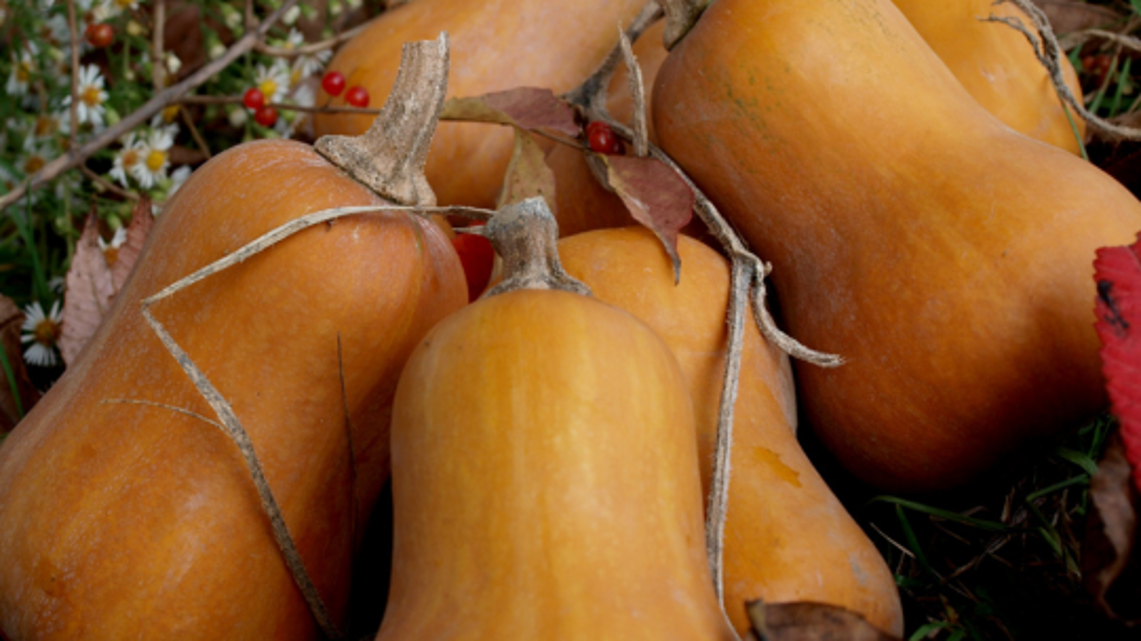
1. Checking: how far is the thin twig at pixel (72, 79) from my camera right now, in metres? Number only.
0.547
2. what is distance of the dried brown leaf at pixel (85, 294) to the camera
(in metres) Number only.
0.508
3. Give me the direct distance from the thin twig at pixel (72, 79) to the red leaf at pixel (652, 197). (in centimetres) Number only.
26.8
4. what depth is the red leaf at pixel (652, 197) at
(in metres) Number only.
0.412
